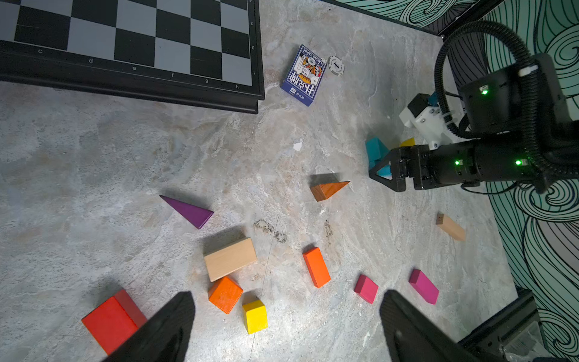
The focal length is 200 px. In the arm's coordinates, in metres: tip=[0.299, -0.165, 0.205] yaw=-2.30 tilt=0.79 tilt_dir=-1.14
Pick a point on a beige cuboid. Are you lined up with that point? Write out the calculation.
Beige cuboid: at (230, 258)
Spot straight below the gripper: (234, 261)
Error right in the picture ~ -0.005 m
Error up in the picture ~ 0.004 m
Picture right, in the arm's axes = (cos(yaw), sin(yaw)) = (cos(-2.30), sin(-2.30)) = (-0.666, -0.746)
Picture up, in the arm's axes = (-sin(yaw), cos(yaw)) = (0.746, -0.666)
Move = error right * picture right + error up * picture up = -0.005 * (-0.666, -0.746) + 0.004 * (0.746, -0.666) = (0.006, 0.001) m
New position = tip + move = (0.299, -0.165) + (0.006, 0.001) = (0.305, -0.164) m
Distance to move = sqrt(0.006**2 + 0.001**2) = 0.006 m
Lined up (within 0.02 m)? 0.006 < 0.02, so yes
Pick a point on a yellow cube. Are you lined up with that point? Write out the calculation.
Yellow cube: at (254, 315)
Spot straight below the gripper: (234, 261)
Error right in the picture ~ 0.028 m
Error up in the picture ~ -0.060 m
Picture right, in the arm's axes = (cos(yaw), sin(yaw)) = (cos(-2.30), sin(-2.30)) = (-0.666, -0.746)
Picture up, in the arm's axes = (-sin(yaw), cos(yaw)) = (0.746, -0.666)
Move = error right * picture right + error up * picture up = 0.028 * (-0.666, -0.746) + (-0.060) * (0.746, -0.666) = (-0.063, 0.019) m
New position = tip + move = (0.299, -0.165) + (-0.063, 0.019) = (0.236, -0.146) m
Distance to move = sqrt((-0.063)**2 + 0.019**2) = 0.066 m
Lined up (within 0.02 m)? 0.066 >= 0.02, so no
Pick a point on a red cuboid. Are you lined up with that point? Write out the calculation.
Red cuboid: at (112, 322)
Spot straight below the gripper: (234, 261)
Error right in the picture ~ -0.112 m
Error up in the picture ~ -0.048 m
Picture right, in the arm's axes = (cos(yaw), sin(yaw)) = (cos(-2.30), sin(-2.30)) = (-0.666, -0.746)
Picture up, in the arm's axes = (-sin(yaw), cos(yaw)) = (0.746, -0.666)
Move = error right * picture right + error up * picture up = -0.112 * (-0.666, -0.746) + (-0.048) * (0.746, -0.666) = (0.039, 0.116) m
New position = tip + move = (0.299, -0.165) + (0.039, 0.116) = (0.338, -0.049) m
Distance to move = sqrt(0.039**2 + 0.116**2) = 0.122 m
Lined up (within 0.02 m)? 0.122 >= 0.02, so no
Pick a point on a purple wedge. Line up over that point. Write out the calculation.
Purple wedge: at (189, 211)
Spot straight below the gripper: (234, 261)
Error right in the picture ~ -0.054 m
Error up in the picture ~ 0.055 m
Picture right, in the arm's axes = (cos(yaw), sin(yaw)) = (cos(-2.30), sin(-2.30)) = (-0.666, -0.746)
Picture up, in the arm's axes = (-sin(yaw), cos(yaw)) = (0.746, -0.666)
Move = error right * picture right + error up * picture up = -0.054 * (-0.666, -0.746) + 0.055 * (0.746, -0.666) = (0.077, 0.004) m
New position = tip + move = (0.299, -0.165) + (0.077, 0.004) = (0.376, -0.161) m
Distance to move = sqrt(0.077**2 + 0.004**2) = 0.077 m
Lined up before the move (within 0.02 m)? 0.077 >= 0.02, so no
